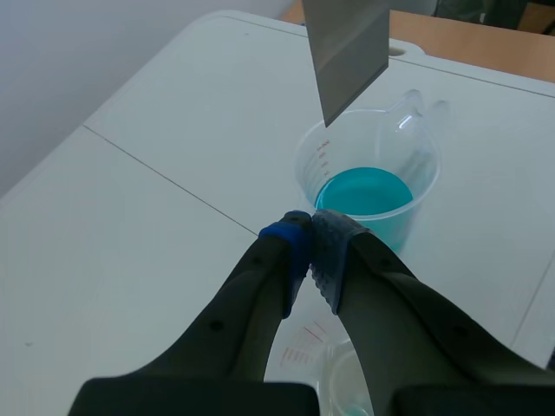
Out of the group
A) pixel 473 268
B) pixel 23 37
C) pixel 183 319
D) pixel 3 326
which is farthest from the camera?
pixel 23 37

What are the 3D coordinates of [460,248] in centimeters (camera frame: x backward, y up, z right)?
(-26.3, -2.6, 14.0)

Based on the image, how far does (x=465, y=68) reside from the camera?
0.35 metres

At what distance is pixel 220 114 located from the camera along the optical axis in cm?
40.6

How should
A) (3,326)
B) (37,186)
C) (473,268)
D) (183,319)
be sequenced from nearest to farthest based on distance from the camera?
(473,268) → (183,319) → (3,326) → (37,186)

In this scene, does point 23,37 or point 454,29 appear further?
point 454,29

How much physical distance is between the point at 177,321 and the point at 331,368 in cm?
13.5

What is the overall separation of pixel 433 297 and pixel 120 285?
313mm

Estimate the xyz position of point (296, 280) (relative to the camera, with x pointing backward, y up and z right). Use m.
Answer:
(-0.113, -0.022, 0.005)

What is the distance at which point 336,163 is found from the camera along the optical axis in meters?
0.28

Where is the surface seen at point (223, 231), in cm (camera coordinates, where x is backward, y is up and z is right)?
(-32.5, -1.6, -5.4)

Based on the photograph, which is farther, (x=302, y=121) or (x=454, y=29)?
(x=454, y=29)

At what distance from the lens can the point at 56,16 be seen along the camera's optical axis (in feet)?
1.61

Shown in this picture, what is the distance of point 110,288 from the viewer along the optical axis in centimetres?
32.3

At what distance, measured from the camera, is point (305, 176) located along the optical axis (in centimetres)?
25.8

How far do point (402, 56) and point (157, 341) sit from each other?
386mm

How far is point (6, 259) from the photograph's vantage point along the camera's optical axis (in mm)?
370

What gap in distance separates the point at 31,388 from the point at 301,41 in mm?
469

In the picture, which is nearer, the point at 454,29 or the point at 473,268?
the point at 473,268

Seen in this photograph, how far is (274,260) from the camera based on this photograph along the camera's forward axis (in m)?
0.09

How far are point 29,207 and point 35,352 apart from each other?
182 mm

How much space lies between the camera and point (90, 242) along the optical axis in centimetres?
35.6

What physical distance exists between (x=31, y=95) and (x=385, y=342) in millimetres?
623
